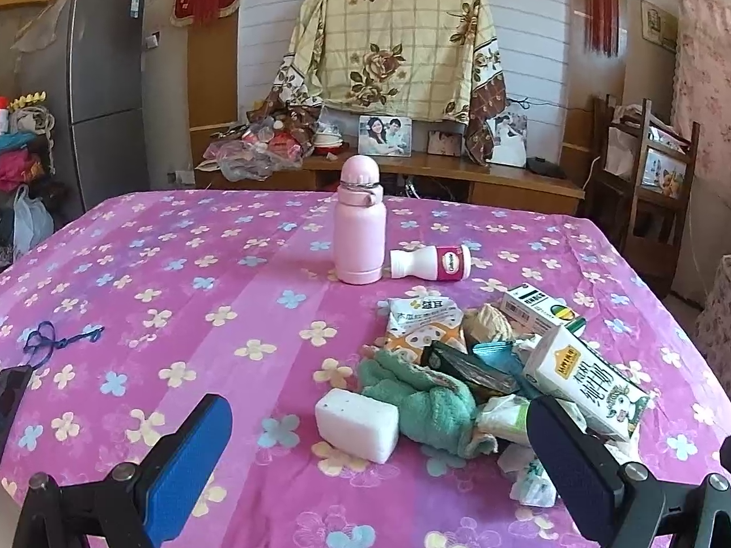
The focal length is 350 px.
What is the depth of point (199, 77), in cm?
149.3
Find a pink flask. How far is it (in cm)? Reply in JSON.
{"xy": [360, 219], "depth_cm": 42.4}
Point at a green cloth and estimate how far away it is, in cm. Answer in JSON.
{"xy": [435, 403], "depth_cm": 24.4}
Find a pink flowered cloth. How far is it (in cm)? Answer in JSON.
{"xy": [303, 542], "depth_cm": 18.9}
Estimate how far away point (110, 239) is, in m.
0.614
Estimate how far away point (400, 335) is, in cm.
35.2
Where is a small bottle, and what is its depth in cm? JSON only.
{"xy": [429, 263], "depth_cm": 46.5}
